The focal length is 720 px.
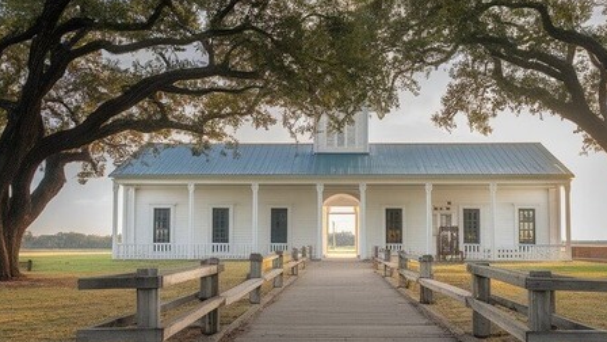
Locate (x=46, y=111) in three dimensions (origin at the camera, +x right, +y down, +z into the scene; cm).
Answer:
(-800, -185, 2282)

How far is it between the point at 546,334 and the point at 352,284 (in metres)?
11.2

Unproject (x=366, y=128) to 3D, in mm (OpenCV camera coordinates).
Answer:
(2910, -1970, 32966)

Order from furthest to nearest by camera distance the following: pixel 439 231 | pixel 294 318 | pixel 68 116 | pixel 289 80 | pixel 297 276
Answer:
pixel 439 231
pixel 68 116
pixel 297 276
pixel 289 80
pixel 294 318

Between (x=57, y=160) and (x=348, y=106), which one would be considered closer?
(x=348, y=106)

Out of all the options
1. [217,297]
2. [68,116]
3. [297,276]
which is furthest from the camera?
[68,116]

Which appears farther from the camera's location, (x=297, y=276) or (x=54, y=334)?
(x=297, y=276)

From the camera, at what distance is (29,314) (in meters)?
11.1

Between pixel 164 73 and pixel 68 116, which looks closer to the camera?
pixel 164 73

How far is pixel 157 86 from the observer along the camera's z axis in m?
17.7

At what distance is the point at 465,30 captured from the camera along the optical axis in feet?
55.9

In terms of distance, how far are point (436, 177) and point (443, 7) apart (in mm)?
14143

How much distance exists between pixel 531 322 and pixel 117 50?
1439 cm

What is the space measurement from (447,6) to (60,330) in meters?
11.2

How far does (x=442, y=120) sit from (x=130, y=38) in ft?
31.8

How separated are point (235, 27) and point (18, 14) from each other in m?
5.22

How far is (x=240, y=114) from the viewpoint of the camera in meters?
22.2

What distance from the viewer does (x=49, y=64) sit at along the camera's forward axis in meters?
19.3

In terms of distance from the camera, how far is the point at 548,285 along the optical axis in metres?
5.28

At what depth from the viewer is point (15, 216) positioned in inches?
809

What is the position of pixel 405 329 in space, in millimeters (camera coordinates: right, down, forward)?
(1242, 1911, 8717)

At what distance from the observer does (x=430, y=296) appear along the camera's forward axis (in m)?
11.5

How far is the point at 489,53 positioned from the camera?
19.0m
